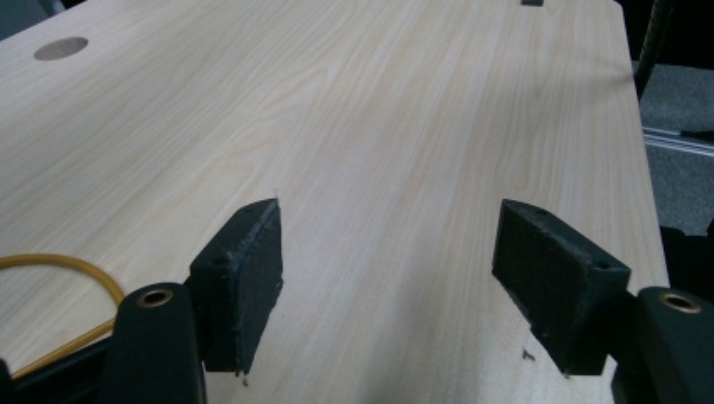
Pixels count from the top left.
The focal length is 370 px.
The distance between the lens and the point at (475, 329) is 161 mm.
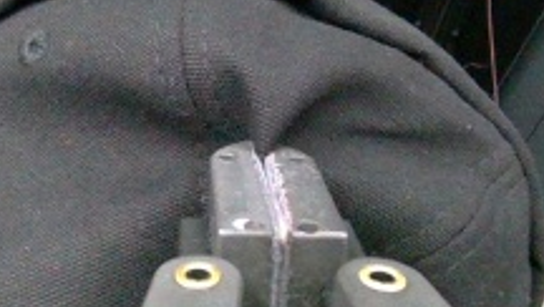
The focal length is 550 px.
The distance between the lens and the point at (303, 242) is 80 mm.
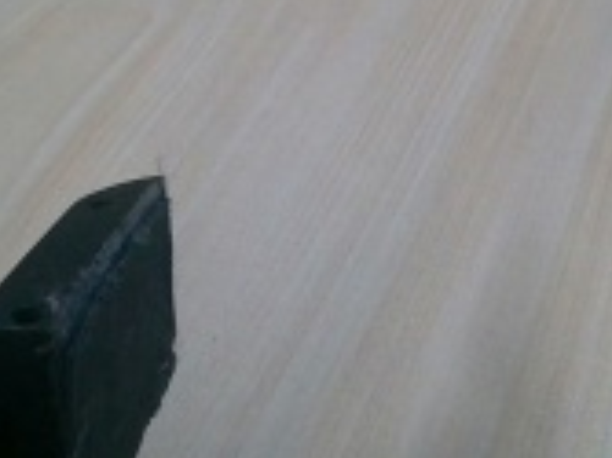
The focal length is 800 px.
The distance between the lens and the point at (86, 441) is 74 mm.
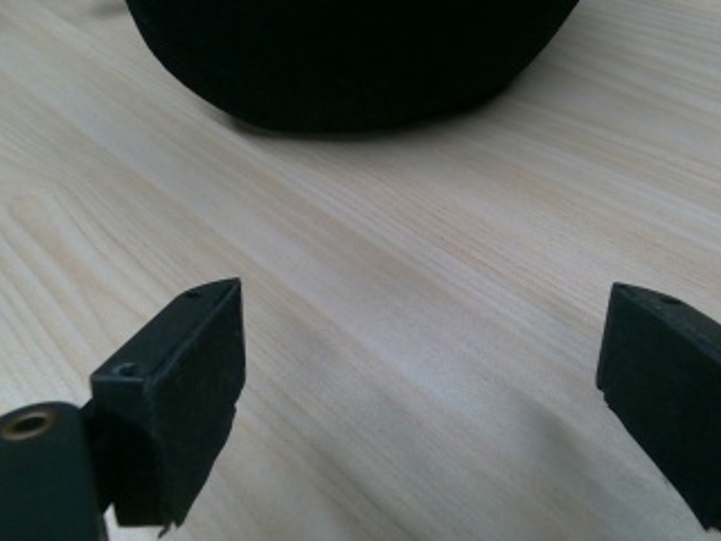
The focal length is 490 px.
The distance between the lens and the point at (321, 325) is 134 mm.
